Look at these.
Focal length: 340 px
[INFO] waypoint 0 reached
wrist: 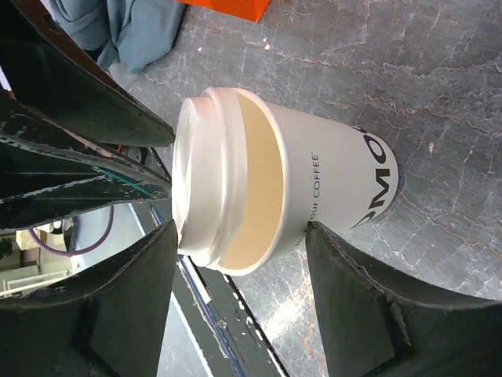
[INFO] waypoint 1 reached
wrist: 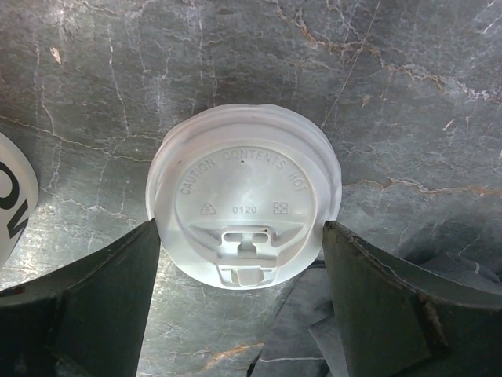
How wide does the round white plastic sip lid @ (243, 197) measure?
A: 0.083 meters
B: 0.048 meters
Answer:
A
